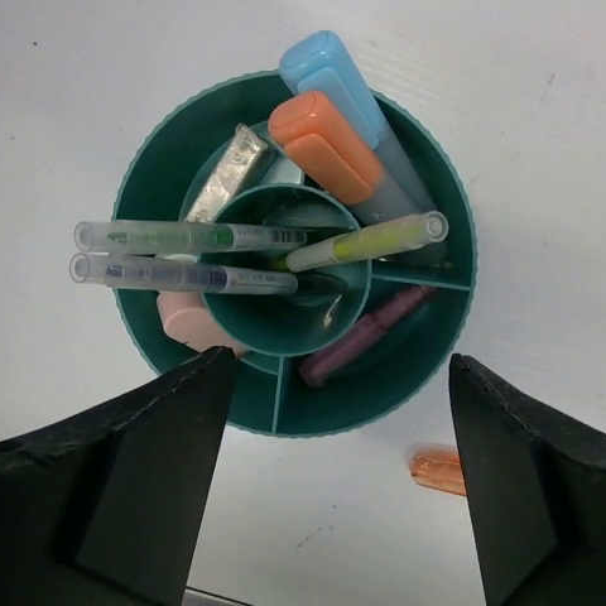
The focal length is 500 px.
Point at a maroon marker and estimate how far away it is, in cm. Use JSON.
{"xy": [365, 331], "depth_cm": 25.1}
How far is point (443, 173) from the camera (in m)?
0.20
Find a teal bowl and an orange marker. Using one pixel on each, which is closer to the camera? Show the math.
Teal bowl: at (150, 196), depth ≈ 21.5 cm
Orange marker: at (321, 145), depth ≈ 16.3 cm
Comparison: 16.3 < 21.5
Closer to the camera: orange marker
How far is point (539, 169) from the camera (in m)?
0.28
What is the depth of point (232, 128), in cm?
22.6
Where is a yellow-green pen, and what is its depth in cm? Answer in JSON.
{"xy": [371, 240], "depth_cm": 15.1}
